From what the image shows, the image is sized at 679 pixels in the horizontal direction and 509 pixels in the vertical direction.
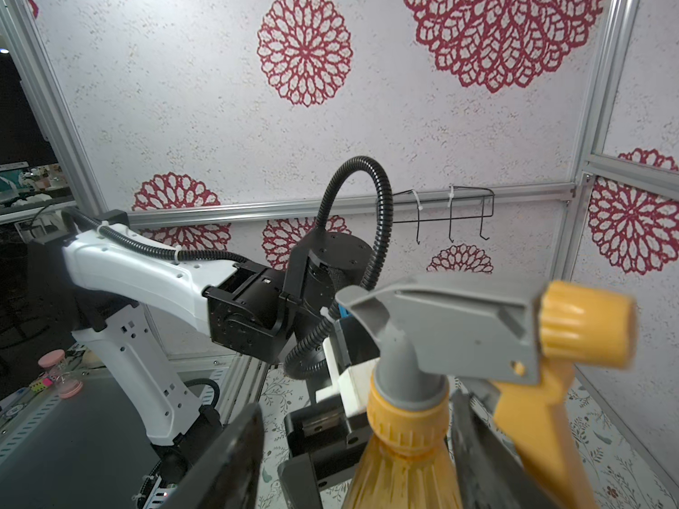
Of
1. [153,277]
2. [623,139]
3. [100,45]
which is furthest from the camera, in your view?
[100,45]

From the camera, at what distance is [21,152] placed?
2.302ft

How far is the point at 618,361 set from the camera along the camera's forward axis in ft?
0.187

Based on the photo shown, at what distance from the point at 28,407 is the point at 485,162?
3.769 ft

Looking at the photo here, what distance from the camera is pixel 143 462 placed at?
601 mm

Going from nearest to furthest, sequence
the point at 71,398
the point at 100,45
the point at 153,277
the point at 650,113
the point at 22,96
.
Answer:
1. the point at 153,277
2. the point at 650,113
3. the point at 100,45
4. the point at 22,96
5. the point at 71,398

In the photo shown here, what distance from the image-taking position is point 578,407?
1.916ft

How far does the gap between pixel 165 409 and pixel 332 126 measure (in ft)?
1.708

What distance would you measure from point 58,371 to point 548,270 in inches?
46.68

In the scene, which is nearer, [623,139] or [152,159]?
[623,139]

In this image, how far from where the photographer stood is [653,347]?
0.497 metres

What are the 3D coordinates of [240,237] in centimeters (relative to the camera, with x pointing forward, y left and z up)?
(70.6, 22.3, 3.7)

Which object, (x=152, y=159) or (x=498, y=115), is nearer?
(x=498, y=115)

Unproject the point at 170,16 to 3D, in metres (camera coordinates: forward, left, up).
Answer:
(0.543, 0.294, 0.389)

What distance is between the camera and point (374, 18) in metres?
0.528

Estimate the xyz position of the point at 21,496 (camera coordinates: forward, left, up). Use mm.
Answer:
(579, 557, -396)

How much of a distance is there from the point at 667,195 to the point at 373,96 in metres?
0.497

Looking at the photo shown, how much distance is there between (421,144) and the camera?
0.609 metres

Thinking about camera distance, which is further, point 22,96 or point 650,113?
point 22,96

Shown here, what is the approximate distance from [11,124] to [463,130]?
940mm

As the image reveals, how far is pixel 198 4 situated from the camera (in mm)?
534

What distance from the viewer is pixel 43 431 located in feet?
2.268

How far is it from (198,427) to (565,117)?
0.837 m
